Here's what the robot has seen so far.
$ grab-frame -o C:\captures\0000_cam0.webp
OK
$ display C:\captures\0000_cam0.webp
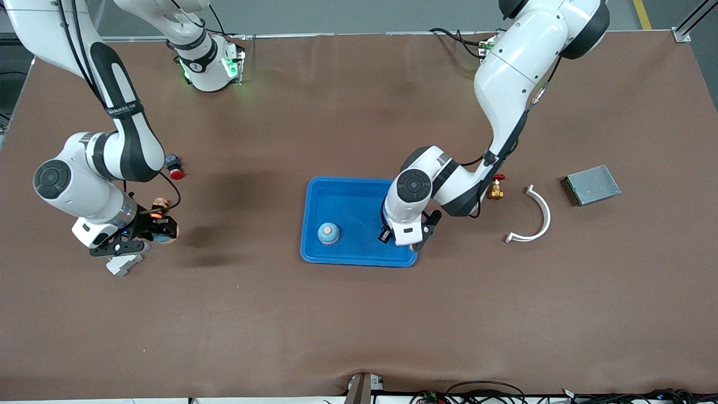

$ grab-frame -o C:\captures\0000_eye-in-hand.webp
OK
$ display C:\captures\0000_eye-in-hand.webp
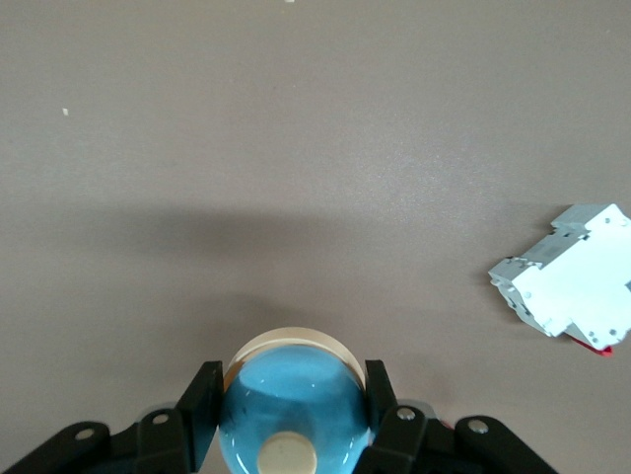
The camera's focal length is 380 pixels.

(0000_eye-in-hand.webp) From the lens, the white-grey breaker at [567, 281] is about 214 mm away.
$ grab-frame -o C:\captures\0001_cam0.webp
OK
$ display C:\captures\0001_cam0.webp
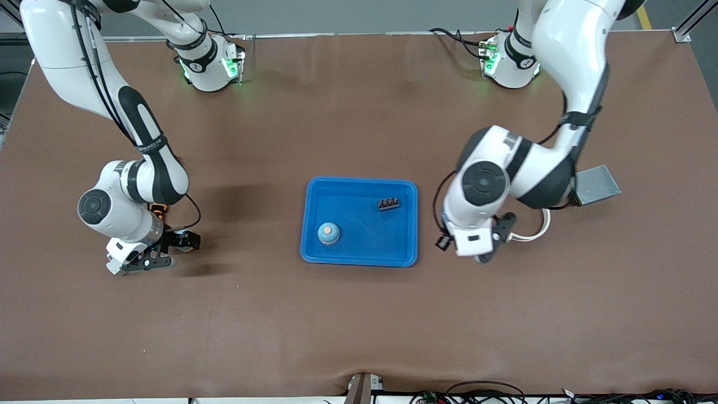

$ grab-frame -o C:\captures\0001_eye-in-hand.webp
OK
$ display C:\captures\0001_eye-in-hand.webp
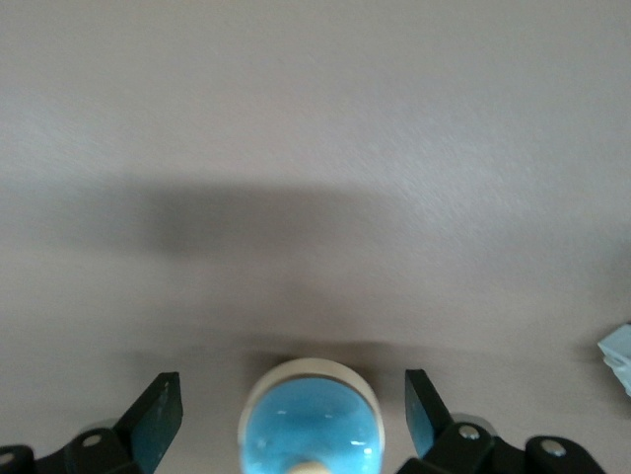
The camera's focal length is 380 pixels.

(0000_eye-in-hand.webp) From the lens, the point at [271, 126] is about 249 mm away.
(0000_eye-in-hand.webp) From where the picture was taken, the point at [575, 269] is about 214 mm away.
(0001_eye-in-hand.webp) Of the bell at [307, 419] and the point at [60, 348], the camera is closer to the bell at [307, 419].
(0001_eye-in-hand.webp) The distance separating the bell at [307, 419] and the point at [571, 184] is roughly 144 mm.
